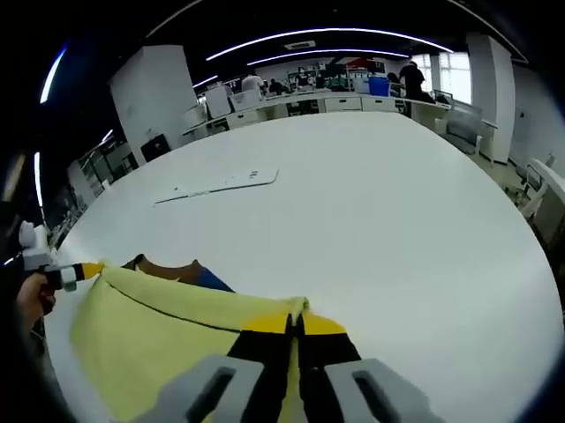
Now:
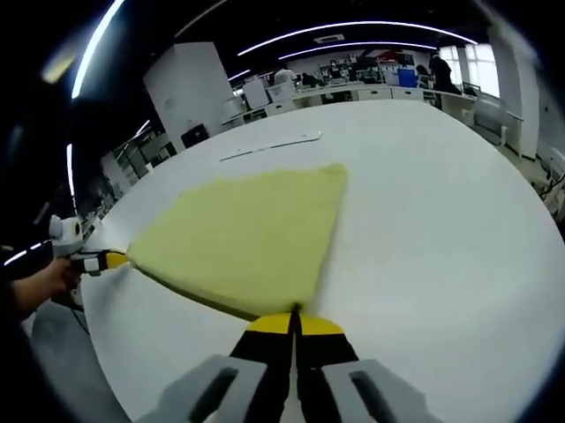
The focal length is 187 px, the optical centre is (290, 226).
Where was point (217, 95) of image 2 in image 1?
[180, 103]
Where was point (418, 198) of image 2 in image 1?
[428, 336]
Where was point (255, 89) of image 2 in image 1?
[217, 97]
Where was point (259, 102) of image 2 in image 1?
[220, 111]
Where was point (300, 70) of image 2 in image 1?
[268, 77]
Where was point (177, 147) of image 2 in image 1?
[137, 159]
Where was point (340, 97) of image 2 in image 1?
[306, 105]
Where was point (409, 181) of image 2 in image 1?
[418, 294]
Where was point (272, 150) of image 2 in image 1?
[213, 195]
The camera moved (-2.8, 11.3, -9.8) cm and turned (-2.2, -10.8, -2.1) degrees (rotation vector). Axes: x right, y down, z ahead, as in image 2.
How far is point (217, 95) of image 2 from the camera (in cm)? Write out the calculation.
Same point in image 1: (180, 103)
Lens distortion: too large to triangulate
Estimated depth ≈ 234.0 cm
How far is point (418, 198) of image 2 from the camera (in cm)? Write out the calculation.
Same point in image 1: (428, 336)
Lens distortion: too large to triangulate
Estimated depth ≈ 17.2 cm
